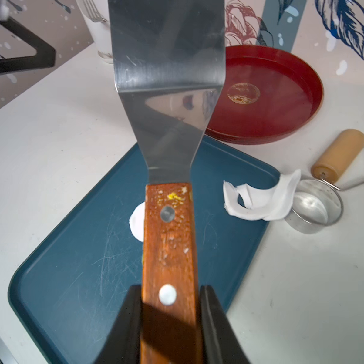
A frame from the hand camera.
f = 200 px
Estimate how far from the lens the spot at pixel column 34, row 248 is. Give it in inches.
about 12.5 inches
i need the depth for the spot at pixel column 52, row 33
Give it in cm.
about 60.4 centimeters
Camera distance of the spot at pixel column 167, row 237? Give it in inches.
about 3.4 inches
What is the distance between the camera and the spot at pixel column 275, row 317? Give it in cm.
about 25.6 centimeters
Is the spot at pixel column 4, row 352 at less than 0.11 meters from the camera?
no
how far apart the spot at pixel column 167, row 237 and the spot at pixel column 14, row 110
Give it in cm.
about 63.0 centimeters
